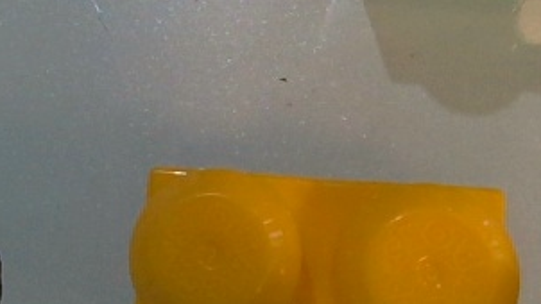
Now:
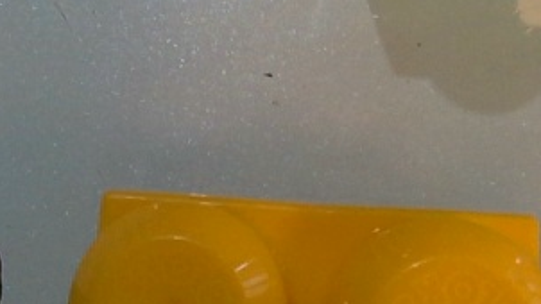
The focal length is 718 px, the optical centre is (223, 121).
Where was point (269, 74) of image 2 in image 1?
[284, 79]
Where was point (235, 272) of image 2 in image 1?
[263, 224]
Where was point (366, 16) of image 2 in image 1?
[367, 31]
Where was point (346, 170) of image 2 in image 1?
[349, 162]
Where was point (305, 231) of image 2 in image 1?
[315, 199]
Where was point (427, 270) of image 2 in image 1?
[411, 221]
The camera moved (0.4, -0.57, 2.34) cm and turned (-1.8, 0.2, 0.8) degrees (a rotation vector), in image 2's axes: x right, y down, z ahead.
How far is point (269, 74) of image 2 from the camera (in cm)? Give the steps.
Match in image 1: (284, 79)
Lens distortion: small
Without the rotation = (284, 79) rotated by (1.8, -0.2, -0.8) degrees = (281, 56)
Disparity in y = 56 - 74 = -18 px
Pixels from centre = 56 - 121 = -65 px
Depth = (focal length * move down - pixels from centre * move ahead) / disparity = (718 * (-0.57) - (-65) * 2.34) / (-18) = (-409.26 - (-152.1)) / (-18) = -257.16 / (-18) = 14.3 cm
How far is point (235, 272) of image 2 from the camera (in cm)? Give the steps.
Match in image 1: (263, 224)
Lens distortion: small
Without the rotation = (263, 224) rotated by (1.8, -0.2, -0.8) degrees = (262, 201)
Disparity in y = 201 - 272 = -71 px
Pixels from centre = 201 - 121 = 80 px
Depth = (focal length * move down - pixels from centre * move ahead) / disparity = (718 * (-0.57) - 80 * 2.34) / (-71) = (-409.26 - 187.2) / (-71) = -596.46 / (-71) = 8.4 cm
